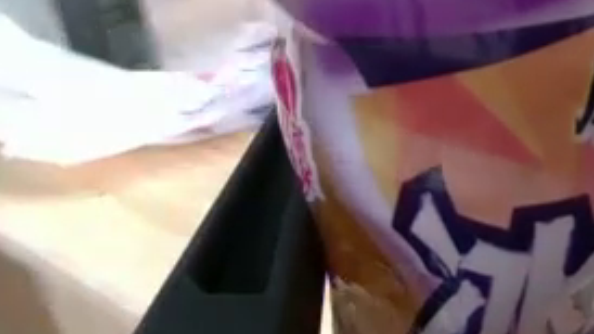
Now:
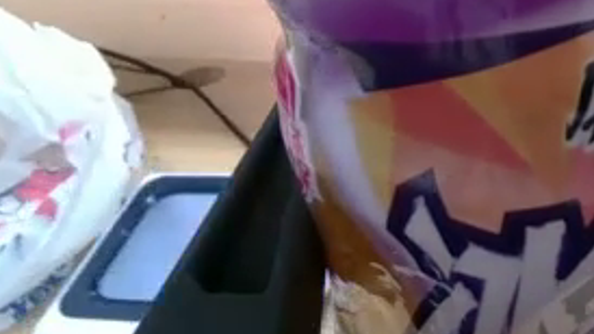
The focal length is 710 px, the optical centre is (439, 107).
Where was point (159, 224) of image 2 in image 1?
hidden
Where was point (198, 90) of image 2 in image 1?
out of view
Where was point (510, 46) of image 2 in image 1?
on the gripper
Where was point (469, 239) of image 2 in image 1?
on the gripper
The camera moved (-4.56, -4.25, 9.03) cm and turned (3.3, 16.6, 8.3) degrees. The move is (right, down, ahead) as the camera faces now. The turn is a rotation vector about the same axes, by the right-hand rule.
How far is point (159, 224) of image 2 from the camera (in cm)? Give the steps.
Same point in image 1: hidden, so can't triangulate
Estimated depth ~ 31.6 cm
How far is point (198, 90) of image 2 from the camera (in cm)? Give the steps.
Same point in image 1: out of view, so can't triangulate
Estimated depth ~ 61.3 cm
